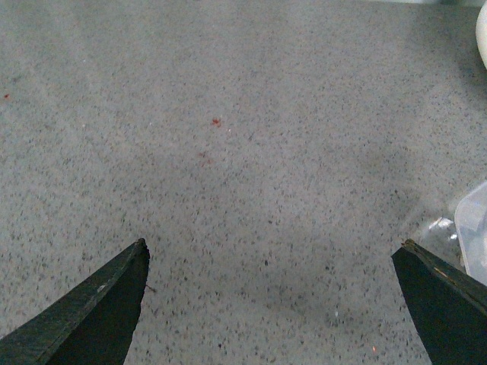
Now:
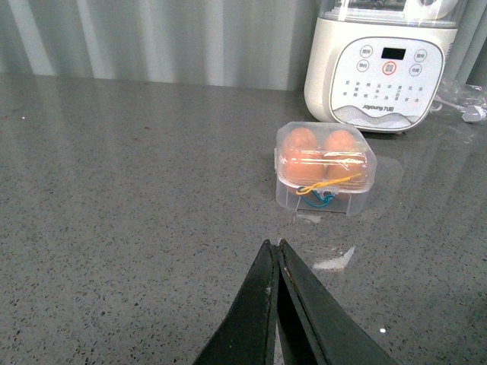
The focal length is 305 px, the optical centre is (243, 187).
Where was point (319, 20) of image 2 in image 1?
out of view
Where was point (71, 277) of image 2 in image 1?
out of view
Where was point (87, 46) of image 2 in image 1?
out of view
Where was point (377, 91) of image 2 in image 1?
out of view
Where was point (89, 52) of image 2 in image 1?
out of view
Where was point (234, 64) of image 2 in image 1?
out of view
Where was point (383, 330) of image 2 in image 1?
out of view
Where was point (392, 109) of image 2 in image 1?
out of view
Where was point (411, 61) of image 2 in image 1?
out of view
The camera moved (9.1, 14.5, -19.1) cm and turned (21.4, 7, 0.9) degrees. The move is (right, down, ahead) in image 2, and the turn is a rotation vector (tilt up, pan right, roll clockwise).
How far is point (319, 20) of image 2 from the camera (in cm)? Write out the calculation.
Same point in image 1: out of view, so can't triangulate
Depth by eye ~ 47.5 cm
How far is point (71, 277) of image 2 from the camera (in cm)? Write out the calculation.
Same point in image 1: out of view, so can't triangulate
Depth by eye ~ 23.4 cm
